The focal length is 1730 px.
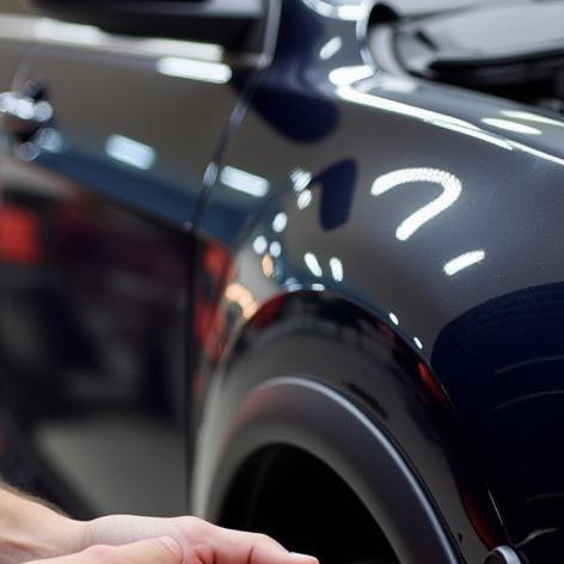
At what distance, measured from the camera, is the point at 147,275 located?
188 cm

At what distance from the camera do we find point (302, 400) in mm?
1424

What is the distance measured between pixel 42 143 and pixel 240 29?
0.50 m

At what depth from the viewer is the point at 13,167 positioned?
234 cm

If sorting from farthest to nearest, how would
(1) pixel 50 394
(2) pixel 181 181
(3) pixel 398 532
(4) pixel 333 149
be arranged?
1. (1) pixel 50 394
2. (2) pixel 181 181
3. (4) pixel 333 149
4. (3) pixel 398 532

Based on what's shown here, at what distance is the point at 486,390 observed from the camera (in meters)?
1.18

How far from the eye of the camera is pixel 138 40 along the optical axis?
6.97ft

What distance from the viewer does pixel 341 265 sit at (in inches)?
55.7

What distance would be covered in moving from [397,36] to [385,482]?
59 centimetres

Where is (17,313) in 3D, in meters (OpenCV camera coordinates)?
(-0.36, 0.04, 2.33)

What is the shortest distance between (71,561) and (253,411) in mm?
533

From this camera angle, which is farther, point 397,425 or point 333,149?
point 333,149

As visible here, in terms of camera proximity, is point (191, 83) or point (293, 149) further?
point (191, 83)

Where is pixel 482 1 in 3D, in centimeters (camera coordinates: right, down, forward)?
(21, -29, 183)

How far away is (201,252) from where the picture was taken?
1732 millimetres

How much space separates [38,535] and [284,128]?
56cm

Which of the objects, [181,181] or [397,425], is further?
[181,181]

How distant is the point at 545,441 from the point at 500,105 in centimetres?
41

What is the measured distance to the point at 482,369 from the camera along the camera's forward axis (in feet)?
3.91

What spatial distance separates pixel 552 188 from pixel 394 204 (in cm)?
19

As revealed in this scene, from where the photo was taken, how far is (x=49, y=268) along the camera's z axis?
220cm

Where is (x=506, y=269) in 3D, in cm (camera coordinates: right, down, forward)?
(15, -1, 121)

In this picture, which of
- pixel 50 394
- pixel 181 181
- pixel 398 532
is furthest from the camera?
pixel 50 394
